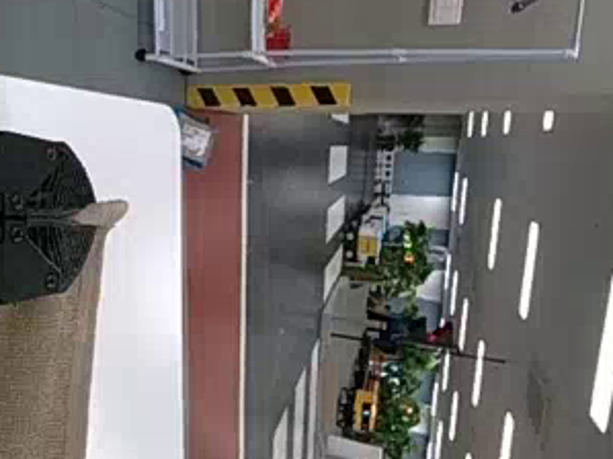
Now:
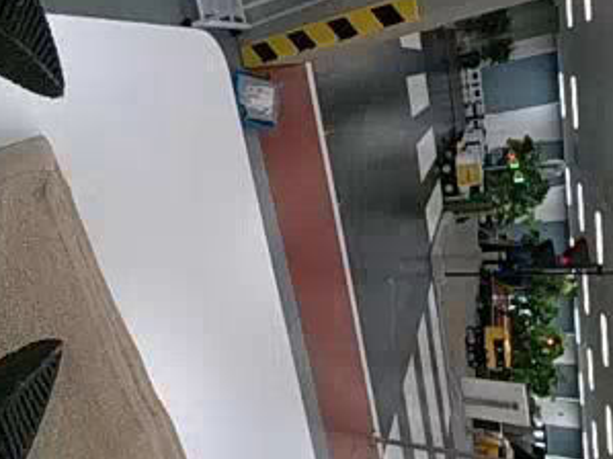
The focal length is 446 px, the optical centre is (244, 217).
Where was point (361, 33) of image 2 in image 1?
[298, 105]
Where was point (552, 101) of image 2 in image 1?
[446, 195]
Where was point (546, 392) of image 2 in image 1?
[399, 457]
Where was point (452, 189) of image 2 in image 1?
[351, 255]
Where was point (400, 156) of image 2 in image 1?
[312, 217]
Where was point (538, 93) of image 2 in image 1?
[436, 185]
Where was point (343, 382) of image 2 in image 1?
[218, 425]
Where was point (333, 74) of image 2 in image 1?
[266, 130]
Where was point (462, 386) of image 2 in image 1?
[327, 443]
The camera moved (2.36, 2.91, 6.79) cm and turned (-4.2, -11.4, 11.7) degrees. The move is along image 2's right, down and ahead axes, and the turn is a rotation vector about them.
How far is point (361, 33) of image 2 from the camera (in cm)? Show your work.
In image 1: (298, 105)
Lens distortion: small
Corrected for the turn = (298, 105) rotated by (4.2, 11.4, -11.7) degrees = (364, 46)
Disparity in y = 46 - 33 = 13 px
Pixels from centre = 46 - 217 = -171 px
Depth = (focal length × move down - pixels from centre × move ahead) / disparity = (446 × 2.91 - (-171) × 6.79) / 13 = (1297.86 - (-1161.09)) / 13 = 2458.95 / 13 = 189.1 cm
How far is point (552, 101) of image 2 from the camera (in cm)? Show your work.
In image 1: (446, 195)
Lens distortion: small
Corrected for the turn = (446, 195) rotated by (4.2, 11.4, -11.7) degrees = (554, 102)
Disparity in x = 554 - 552 = 2 px, too small to triangulate
Estimated depth ≈ 1111.7 cm
